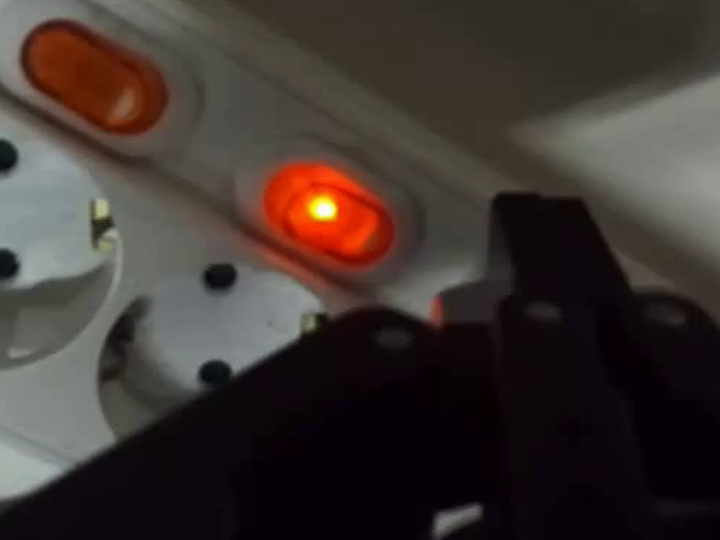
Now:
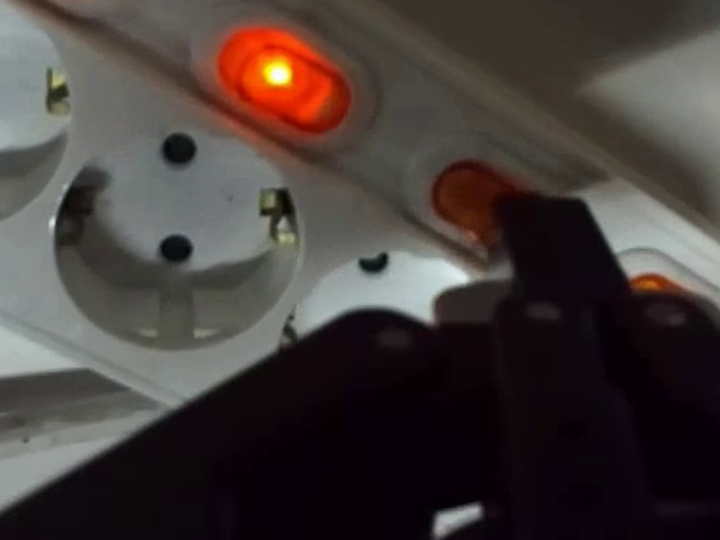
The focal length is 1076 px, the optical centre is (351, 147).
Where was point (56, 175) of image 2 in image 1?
[101, 310]
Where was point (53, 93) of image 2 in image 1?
[97, 225]
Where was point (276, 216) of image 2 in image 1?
hidden
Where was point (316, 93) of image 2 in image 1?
[360, 227]
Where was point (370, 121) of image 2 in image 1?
[412, 250]
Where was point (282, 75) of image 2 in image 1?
[327, 210]
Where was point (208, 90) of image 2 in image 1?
[254, 226]
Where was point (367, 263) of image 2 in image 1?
hidden
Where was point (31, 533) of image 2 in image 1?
on the gripper
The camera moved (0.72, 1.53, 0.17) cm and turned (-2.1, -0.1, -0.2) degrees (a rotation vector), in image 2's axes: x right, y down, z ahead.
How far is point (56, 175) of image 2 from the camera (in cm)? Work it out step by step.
Same point in image 1: (101, 310)
Lens distortion: small
With the camera's turn undone = (101, 310) rotated by (2.1, 0.1, 0.2) degrees = (104, 269)
Disparity in y = 269 − 175 = 94 px
Pixels from centre = 269 − 147 = 122 px
Depth = (focal length × move down − pixels from centre × move ahead) / disparity = (1076 × 1.53 − 122 × 0.17) / 94 = (1646.28 − 20.74) / 94 = 1625.54 / 94 = 17.3 cm
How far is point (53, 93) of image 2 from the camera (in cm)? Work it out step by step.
Same point in image 1: (97, 225)
Lens distortion: small
With the camera's turn undone = (97, 225) rotated by (2.1, 0.1, 0.2) degrees = (99, 185)
Disparity in y = 185 − 93 = 92 px
Pixels from centre = 185 − 147 = 38 px
Depth = (focal length × move down − pixels from centre × move ahead) / disparity = (1076 × 1.53 − 38 × 0.17) / 92 = (1646.28 − 6.46) / 92 = 1639.82 / 92 = 17.8 cm
